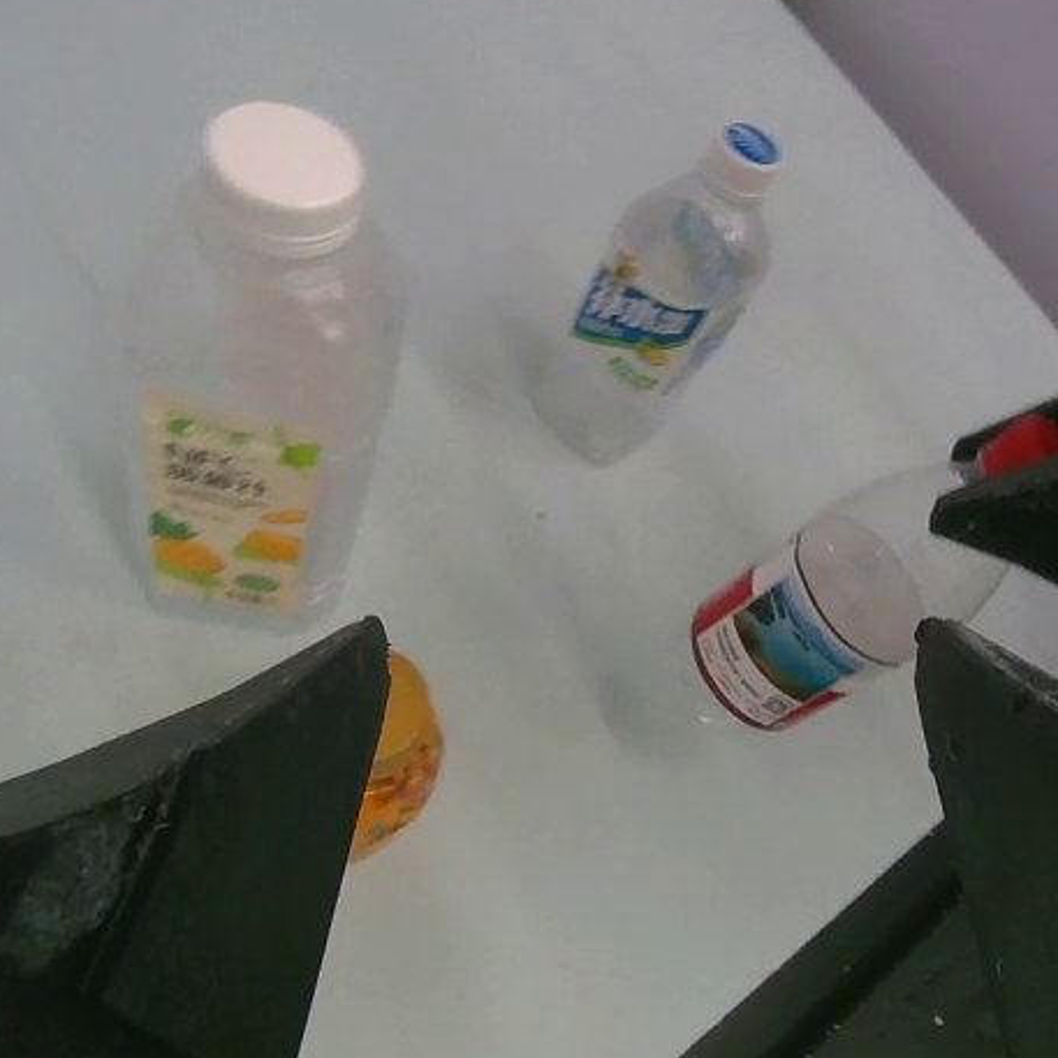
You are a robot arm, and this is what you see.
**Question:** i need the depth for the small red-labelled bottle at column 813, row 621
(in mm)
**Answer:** approximately 317 millimetres

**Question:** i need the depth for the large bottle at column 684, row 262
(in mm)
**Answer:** approximately 390 millimetres

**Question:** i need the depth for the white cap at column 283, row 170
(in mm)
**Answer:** approximately 225 millimetres

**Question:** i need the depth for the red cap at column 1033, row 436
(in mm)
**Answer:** approximately 285 millimetres

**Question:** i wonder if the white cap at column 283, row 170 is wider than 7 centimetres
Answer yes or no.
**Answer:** no

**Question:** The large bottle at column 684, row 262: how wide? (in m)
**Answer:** approximately 0.066 metres

